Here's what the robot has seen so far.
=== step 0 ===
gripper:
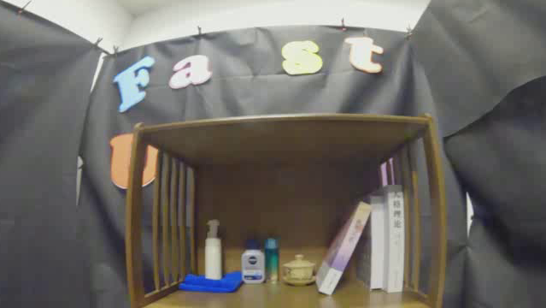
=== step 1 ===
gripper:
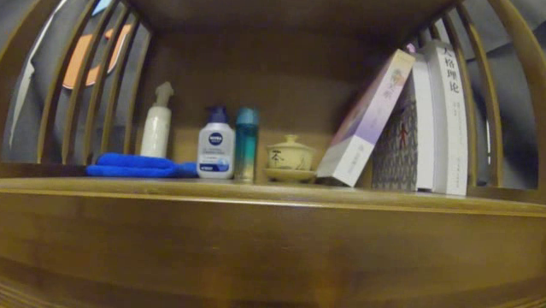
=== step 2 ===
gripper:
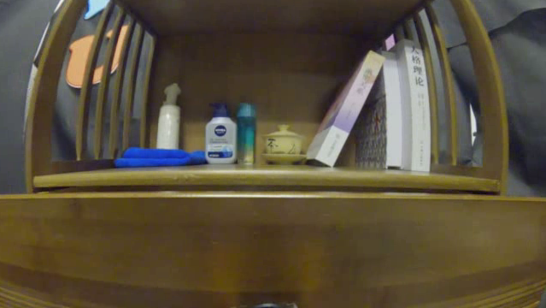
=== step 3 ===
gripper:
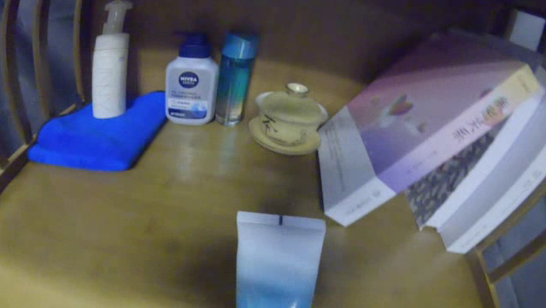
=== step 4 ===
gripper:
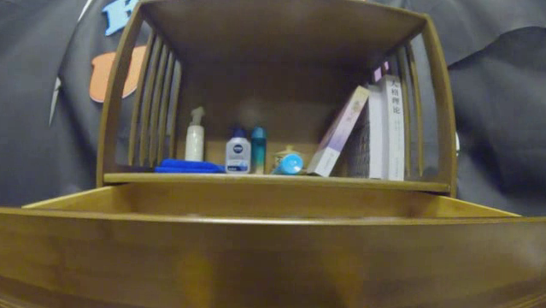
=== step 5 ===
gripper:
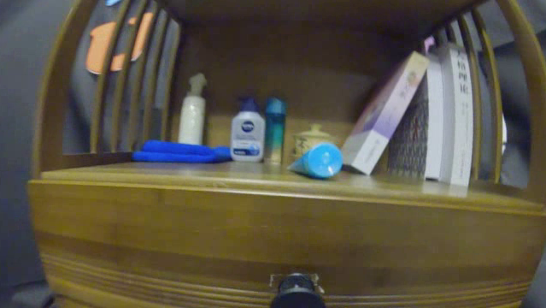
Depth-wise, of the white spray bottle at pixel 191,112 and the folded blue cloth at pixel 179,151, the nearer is the folded blue cloth.
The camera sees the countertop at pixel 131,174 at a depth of 20.3 cm.
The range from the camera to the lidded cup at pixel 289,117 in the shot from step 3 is 27.1 cm.
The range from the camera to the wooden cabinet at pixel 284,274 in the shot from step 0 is 61.5 cm.
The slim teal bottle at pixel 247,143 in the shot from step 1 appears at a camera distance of 44.5 cm.
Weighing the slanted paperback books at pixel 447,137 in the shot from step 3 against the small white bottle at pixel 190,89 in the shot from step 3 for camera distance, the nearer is the slanted paperback books.
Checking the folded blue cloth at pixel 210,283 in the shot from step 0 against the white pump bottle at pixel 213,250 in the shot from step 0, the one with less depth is the folded blue cloth.
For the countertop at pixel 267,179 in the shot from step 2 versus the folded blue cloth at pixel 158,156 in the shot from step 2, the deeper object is the folded blue cloth.
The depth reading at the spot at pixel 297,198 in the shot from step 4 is 37.8 cm.
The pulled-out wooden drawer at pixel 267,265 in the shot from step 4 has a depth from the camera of 12.2 cm.
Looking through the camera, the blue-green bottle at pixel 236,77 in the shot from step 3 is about 29.6 cm away.
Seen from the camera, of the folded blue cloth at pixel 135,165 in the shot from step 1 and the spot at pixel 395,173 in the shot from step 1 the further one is the spot at pixel 395,173 in the shot from step 1.
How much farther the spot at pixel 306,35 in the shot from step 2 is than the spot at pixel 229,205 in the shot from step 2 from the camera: 43.5 cm.
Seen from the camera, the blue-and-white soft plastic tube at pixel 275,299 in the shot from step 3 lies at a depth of 10.7 cm.
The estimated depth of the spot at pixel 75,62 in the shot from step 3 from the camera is 27.0 cm.
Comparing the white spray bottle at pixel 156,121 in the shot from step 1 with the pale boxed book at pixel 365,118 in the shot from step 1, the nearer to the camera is the pale boxed book.
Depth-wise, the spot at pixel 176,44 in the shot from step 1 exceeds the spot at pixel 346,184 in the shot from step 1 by 20.8 cm.
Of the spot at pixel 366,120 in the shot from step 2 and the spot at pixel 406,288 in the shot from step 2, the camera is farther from the spot at pixel 366,120 in the shot from step 2.
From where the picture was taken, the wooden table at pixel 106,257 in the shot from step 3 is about 15.4 cm away.
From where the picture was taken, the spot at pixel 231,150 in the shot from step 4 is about 64.4 cm away.
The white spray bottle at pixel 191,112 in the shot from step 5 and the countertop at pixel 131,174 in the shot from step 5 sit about 30.5 cm from each other.
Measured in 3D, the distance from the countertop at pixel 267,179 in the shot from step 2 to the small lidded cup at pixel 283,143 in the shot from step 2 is 26.0 cm.
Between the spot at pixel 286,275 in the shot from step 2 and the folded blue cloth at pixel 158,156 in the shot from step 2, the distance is 34.1 cm.
